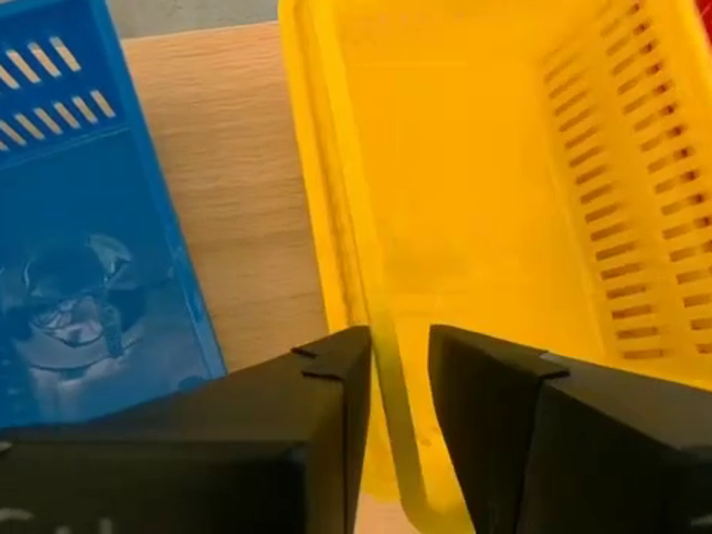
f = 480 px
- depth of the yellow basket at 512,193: 0.20 meters.
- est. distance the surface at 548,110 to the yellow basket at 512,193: 0.04 meters.
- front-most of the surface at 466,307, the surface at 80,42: The surface at 80,42.
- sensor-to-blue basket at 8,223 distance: 0.19 meters.
